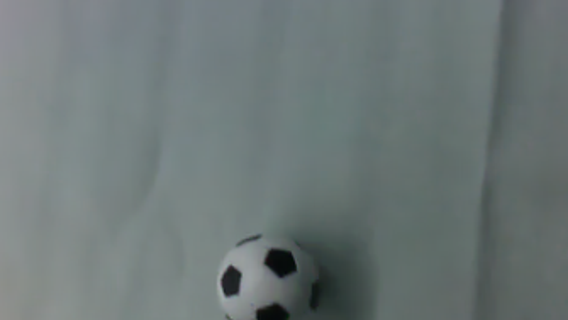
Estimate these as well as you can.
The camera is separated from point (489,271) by 10.8 in.
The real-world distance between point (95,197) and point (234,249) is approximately 2.4 in.
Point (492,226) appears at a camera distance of 10.8 in.
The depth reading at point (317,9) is 11.0 in.
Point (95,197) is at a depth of 11.4 in.
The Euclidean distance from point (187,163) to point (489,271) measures 4.5 in.
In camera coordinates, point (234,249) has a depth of 10.7 in.
